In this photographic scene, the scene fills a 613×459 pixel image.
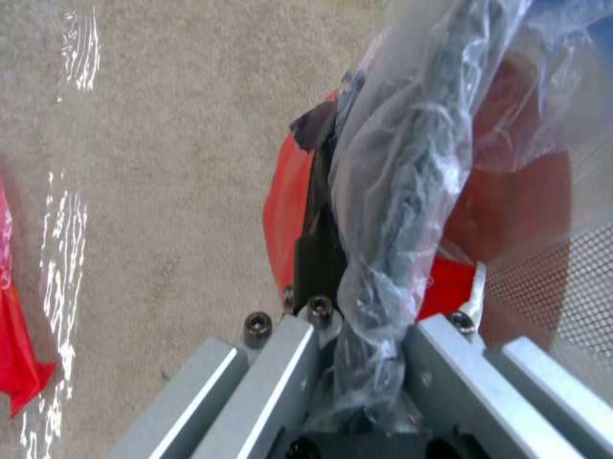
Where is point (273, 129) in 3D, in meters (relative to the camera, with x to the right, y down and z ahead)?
(-0.048, -0.113, 0.467)

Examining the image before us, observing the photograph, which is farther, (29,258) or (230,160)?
(230,160)

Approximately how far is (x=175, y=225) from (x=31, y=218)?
147 millimetres

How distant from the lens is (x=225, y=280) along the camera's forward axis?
1.343ft

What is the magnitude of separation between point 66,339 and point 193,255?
148 millimetres

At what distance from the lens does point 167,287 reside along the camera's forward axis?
38.1 centimetres

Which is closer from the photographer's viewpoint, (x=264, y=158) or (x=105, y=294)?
(x=105, y=294)

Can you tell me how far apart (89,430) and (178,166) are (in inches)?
9.65

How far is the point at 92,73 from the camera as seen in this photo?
385mm

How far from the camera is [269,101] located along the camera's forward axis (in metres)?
0.47

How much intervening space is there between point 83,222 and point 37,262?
0.05 metres

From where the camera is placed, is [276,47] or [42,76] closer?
[42,76]

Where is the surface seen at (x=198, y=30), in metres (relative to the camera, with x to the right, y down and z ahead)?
(-0.155, -0.215, 0.446)

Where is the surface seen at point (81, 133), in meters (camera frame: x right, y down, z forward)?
(-0.269, -0.086, 0.371)

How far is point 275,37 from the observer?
19.39 inches

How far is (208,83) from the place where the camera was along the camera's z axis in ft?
1.44

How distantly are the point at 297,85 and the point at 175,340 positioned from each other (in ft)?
1.08

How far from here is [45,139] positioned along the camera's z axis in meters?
0.36

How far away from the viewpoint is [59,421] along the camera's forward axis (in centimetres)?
32.3

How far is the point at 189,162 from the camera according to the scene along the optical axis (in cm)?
41.4

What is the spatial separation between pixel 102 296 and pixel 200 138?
18.9 cm
